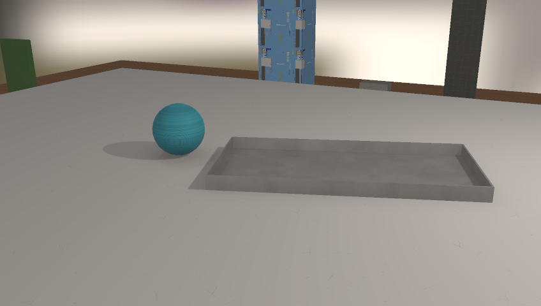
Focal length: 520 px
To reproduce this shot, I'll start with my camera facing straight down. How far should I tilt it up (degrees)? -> ~71°
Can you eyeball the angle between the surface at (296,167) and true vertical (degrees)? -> ~90°
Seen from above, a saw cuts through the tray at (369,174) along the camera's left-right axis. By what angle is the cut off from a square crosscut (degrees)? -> ~82°
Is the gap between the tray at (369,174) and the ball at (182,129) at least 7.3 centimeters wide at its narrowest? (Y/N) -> N
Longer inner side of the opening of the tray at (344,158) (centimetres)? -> ~31.2 centimeters
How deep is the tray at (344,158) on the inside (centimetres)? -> ~1.6 centimeters
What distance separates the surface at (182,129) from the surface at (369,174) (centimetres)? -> ~24.7 centimeters
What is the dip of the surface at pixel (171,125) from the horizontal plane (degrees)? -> ~65°
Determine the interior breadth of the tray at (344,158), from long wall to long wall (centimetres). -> ~14.8 centimeters
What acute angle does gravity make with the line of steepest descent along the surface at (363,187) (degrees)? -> ~0°
